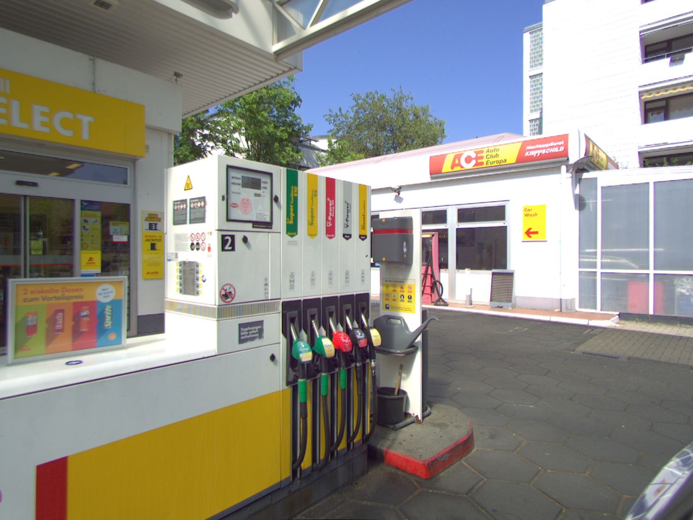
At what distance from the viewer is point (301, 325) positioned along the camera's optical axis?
9.25 meters

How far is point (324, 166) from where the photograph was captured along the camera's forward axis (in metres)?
19.6

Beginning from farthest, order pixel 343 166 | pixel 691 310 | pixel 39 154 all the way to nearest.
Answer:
1. pixel 343 166
2. pixel 691 310
3. pixel 39 154

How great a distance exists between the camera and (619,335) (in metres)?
8.35

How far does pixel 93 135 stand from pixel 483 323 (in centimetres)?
810

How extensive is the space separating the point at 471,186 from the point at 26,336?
1100 cm

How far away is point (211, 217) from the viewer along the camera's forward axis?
2095mm

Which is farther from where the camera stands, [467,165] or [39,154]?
[467,165]

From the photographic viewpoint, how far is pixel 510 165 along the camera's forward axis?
1165 cm

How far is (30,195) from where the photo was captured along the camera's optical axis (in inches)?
234

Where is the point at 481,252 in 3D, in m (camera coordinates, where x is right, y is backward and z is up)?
(5.35, -17.28, 0.28)

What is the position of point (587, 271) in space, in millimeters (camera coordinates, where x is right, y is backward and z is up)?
(6056, -11071, -272)

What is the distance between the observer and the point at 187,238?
2247 millimetres

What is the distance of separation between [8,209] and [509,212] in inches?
473

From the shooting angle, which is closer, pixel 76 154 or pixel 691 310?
pixel 76 154

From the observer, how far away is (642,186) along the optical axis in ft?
34.4

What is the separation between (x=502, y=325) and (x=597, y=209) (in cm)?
411

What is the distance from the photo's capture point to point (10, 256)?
227 inches

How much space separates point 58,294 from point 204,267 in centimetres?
63

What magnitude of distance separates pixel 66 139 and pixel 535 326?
909cm

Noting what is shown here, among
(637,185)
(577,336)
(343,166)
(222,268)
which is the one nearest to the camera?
(222,268)

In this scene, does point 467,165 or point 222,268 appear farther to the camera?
point 467,165

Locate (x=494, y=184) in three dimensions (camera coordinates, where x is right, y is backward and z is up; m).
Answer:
(4.13, -12.12, 2.02)
